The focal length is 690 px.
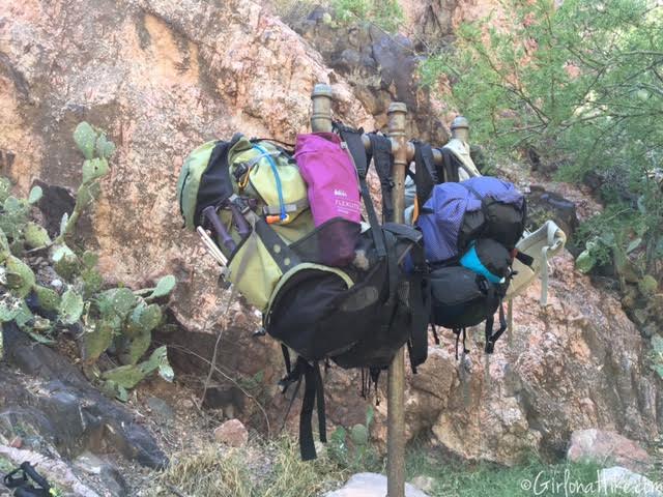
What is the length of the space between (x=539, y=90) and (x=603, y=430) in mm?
2919

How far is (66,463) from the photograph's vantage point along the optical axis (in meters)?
3.60

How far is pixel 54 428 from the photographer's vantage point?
12.4 feet

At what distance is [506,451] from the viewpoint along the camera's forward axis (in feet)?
18.2

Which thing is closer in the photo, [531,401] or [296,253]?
[296,253]

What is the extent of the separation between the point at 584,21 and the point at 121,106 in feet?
12.4

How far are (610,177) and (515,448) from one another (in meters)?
3.89

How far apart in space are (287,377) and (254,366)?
2.77 m

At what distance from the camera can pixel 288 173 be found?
242cm

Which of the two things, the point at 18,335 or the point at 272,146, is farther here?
the point at 18,335

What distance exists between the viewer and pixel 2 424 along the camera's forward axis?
350 centimetres

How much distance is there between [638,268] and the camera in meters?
7.25

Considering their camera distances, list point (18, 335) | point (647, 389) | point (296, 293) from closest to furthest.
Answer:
1. point (296, 293)
2. point (18, 335)
3. point (647, 389)

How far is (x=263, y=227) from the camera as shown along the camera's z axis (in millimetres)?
2332

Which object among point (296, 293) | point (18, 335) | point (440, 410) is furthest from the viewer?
point (440, 410)

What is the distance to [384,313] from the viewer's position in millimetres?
2400

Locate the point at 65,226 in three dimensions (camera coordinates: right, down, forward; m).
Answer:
(-1.93, -0.16, 4.99)

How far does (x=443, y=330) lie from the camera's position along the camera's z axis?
5.83 meters

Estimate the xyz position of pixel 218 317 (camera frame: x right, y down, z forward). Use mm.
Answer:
(-868, 527, 5270)

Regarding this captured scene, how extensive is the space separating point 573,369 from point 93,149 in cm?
450

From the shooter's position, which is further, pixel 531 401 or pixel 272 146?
pixel 531 401

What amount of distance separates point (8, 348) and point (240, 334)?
5.49ft

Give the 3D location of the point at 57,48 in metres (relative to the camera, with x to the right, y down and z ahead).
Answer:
(-2.39, -1.75, 6.01)
